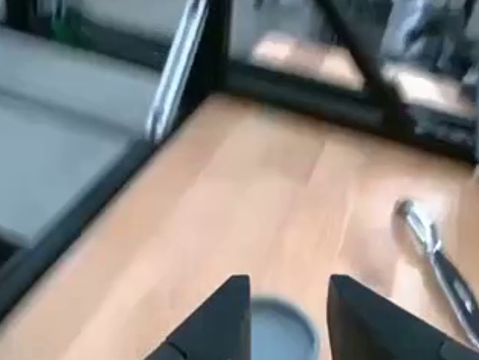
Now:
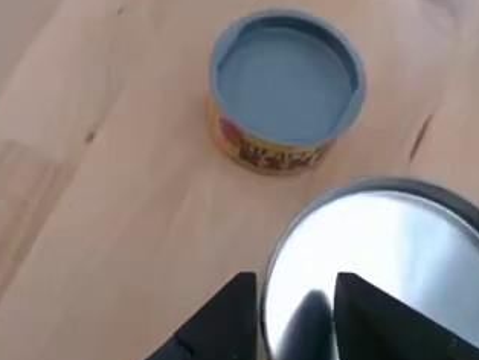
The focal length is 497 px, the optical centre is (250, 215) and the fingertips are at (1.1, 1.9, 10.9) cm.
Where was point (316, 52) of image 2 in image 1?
[285, 323]
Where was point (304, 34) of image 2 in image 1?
[279, 315]
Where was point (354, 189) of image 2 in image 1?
out of view
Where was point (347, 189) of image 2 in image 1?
out of view
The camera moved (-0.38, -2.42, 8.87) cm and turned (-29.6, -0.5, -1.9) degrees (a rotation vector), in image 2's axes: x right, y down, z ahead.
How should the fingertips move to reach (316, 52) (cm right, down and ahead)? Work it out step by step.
Match in image 1: (285, 323)
Lens distortion: small
With the camera's turn undone = (285, 323) rotated by (29.6, 0.5, 1.9) degrees = (291, 61)
Disparity in x = 291 − 316 = -25 px
Pixels from centre = 291 − 250 = 41 px
Depth = (focal length × move right − pixels from centre × move ahead) / disparity = (497 × (-0.38) − 41 × 8.87) / (-25) = (-188.86 − 363.67) / (-25) = -552.53 / (-25) = 22.1 cm
Right of the camera = (x − centre x) × depth / focal length = (316 − 250) × 22.1 / 497 = 2.9 cm
Down from the camera = (y − centre y) × depth / focal length = (52 − 215) × 22.1 / 497 = -7.2 cm
Offset = (right, down, depth) − fingertips = (2.9, -7.2, 22.1) − (1.1, 1.9, 10.9) = (1.8, -9.1, 11.2) cm
Between the fingers? no
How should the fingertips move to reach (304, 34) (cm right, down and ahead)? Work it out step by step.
Match in image 1: (279, 315)
Lens distortion: small, but there's too little parallax to triangulate reliably
Estimated depth ≈ 21.3 cm
Right of the camera = (x − centre x) × depth / focal length = (304 − 250) × 21.3 / 497 = 2.3 cm
Down from the camera = (y − centre y) × depth / focal length = (34 − 215) × 21.3 / 497 = -7.8 cm
Offset = (right, down, depth) − fingertips = (2.3, -7.8, 21.3) − (1.1, 1.9, 10.9) = (1.2, -9.7, 10.4) cm
Between the fingers? no
